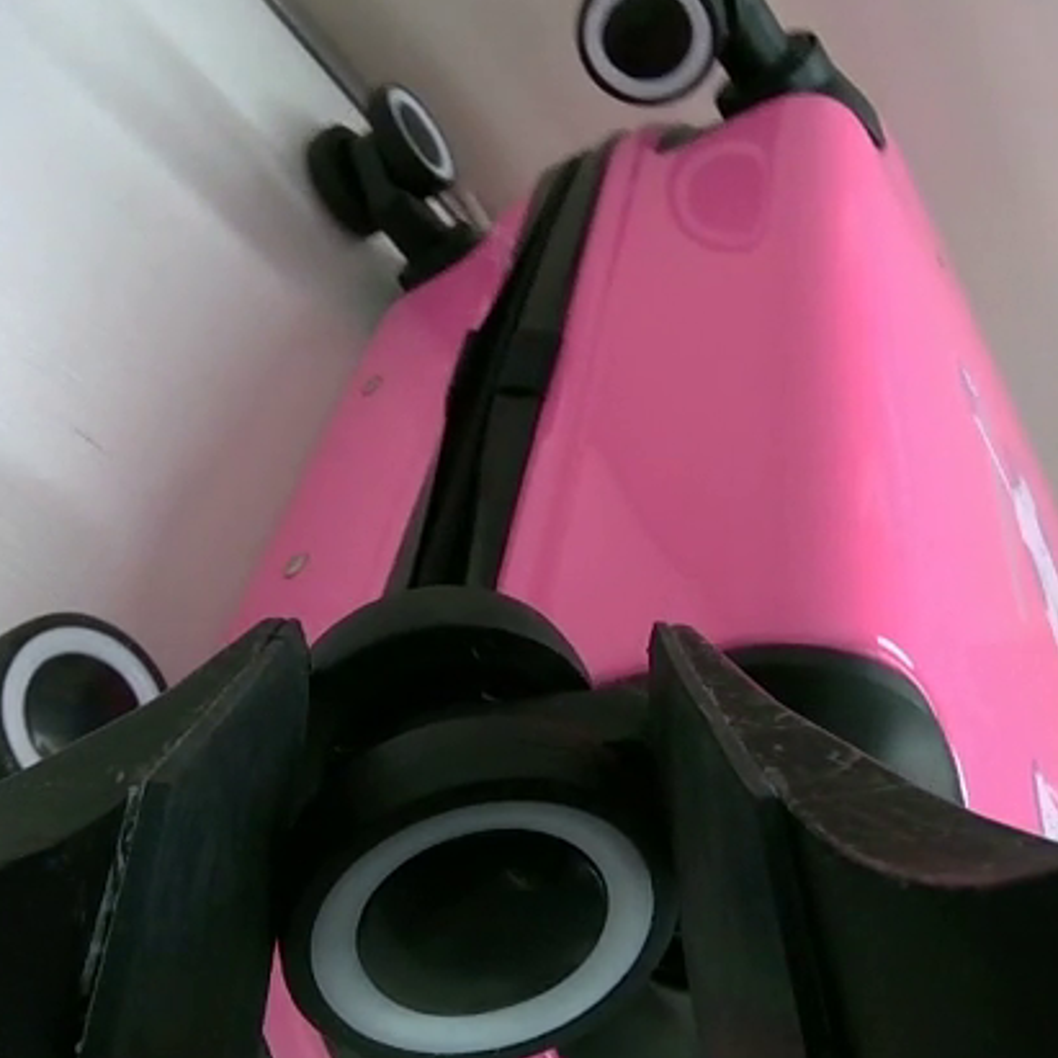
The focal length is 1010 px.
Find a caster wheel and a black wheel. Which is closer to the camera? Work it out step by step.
Caster wheel: at (652, 11), depth: about 35.2 cm
Black wheel: at (410, 145), depth: about 45.0 cm
Comparison: 35.2 < 45.0
Answer: caster wheel
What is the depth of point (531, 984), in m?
0.129
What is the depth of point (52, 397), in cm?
31.4
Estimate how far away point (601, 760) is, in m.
0.122
